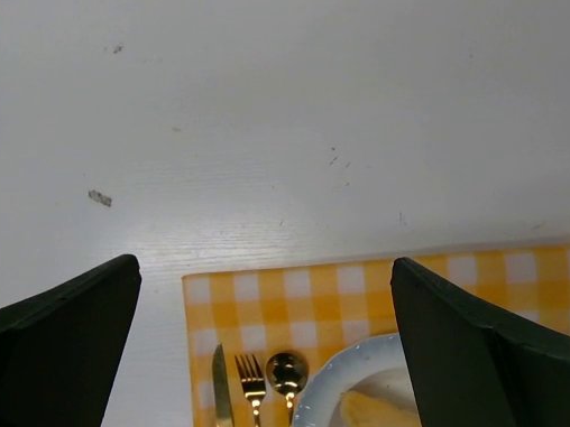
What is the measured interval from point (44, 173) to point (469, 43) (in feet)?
1.548

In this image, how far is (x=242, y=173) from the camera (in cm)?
45.2

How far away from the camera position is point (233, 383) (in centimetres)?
43.8

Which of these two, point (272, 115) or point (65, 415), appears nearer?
point (65, 415)

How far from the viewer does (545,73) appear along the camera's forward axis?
15.99 inches

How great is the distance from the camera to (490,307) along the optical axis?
0.097 meters

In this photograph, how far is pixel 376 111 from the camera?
432 mm

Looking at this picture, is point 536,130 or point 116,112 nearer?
point 536,130

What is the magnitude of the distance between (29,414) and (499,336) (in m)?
0.093

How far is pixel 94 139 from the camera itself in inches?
19.09

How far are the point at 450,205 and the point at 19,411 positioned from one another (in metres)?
0.392

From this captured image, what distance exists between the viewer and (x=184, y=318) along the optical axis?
17.90 inches

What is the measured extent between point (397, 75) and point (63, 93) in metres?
0.369

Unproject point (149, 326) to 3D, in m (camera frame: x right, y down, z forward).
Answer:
(-0.143, 0.119, 0.462)

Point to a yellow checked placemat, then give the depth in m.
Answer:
(360, 291), 0.410 m

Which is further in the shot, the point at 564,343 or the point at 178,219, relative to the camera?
the point at 178,219

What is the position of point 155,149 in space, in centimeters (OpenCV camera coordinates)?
(-14.0, -6.9, 47.1)

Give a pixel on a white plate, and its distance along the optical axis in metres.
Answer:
[321,415], 0.392 metres

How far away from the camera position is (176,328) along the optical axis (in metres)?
0.456
